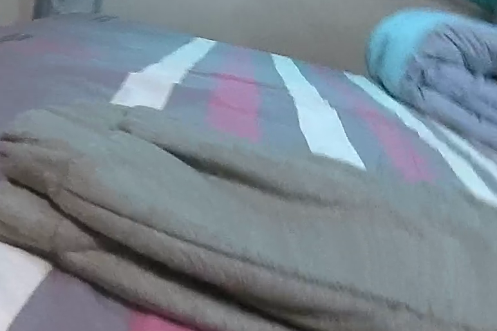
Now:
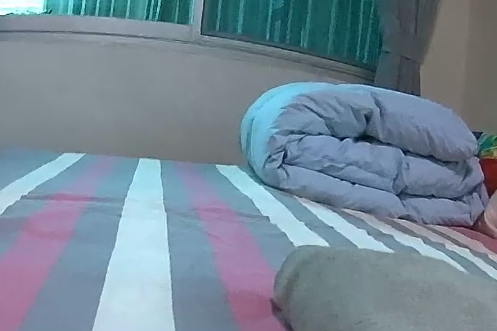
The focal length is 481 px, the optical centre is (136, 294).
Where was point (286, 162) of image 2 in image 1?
[423, 83]
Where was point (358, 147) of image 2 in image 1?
[489, 85]
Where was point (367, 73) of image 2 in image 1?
[484, 11]
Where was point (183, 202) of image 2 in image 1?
[341, 102]
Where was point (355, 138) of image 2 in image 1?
[486, 75]
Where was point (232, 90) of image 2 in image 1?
[356, 2]
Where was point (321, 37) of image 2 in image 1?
out of view
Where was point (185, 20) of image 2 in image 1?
out of view
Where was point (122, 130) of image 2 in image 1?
[245, 23]
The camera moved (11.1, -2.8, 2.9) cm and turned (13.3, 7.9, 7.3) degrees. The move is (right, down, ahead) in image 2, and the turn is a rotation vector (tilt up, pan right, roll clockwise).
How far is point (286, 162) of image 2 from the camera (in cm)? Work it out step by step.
In image 1: (423, 83)
Lens distortion: too large to triangulate
Depth ≈ 85.8 cm
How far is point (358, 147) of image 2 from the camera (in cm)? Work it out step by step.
In image 1: (489, 85)
Lens distortion: too large to triangulate
Depth ≈ 84.0 cm
